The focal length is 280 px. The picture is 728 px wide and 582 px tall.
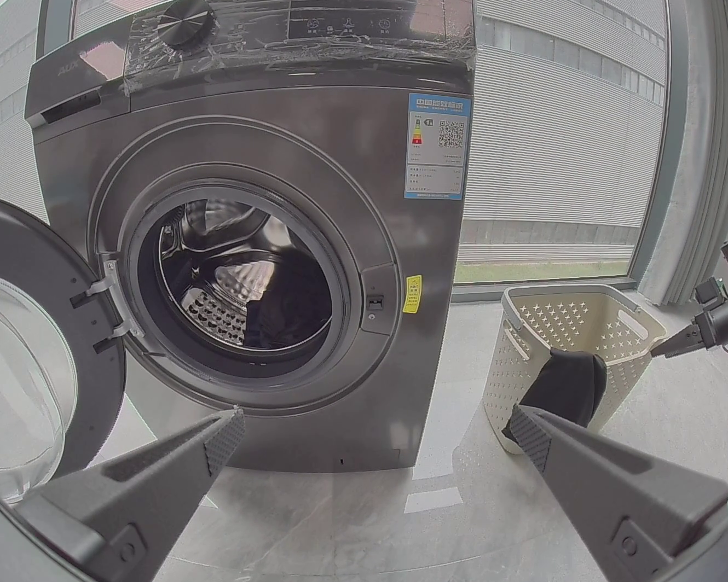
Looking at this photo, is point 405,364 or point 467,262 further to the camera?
point 467,262

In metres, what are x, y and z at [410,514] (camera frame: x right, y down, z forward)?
(0.093, 0.474, 0.509)

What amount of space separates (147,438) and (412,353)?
2.453ft

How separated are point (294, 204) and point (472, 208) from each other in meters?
0.99

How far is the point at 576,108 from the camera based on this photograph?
89.6 centimetres

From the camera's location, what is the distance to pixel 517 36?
75.6 cm

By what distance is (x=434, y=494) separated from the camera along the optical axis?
546 millimetres

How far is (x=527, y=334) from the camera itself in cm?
49.9

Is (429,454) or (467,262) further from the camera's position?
(467,262)

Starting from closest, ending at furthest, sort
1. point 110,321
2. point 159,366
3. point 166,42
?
point 166,42
point 110,321
point 159,366

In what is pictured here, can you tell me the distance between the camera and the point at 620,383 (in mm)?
491

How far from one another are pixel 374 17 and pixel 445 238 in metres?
0.25

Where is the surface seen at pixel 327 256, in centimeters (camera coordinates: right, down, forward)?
(-4.4, -4.1, 33.1)

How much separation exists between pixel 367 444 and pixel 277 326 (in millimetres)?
289

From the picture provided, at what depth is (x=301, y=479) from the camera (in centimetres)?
58.2

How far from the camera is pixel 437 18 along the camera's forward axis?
197 mm

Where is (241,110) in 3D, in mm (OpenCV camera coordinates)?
(-126, -181, 241)

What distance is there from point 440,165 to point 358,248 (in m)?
0.13

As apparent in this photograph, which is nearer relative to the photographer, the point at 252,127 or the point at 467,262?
the point at 252,127

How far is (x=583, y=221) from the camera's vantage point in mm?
1170

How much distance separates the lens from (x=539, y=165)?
1026 millimetres

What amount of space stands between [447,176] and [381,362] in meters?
0.27

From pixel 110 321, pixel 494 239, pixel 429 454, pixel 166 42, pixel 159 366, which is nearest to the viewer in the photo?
pixel 166 42
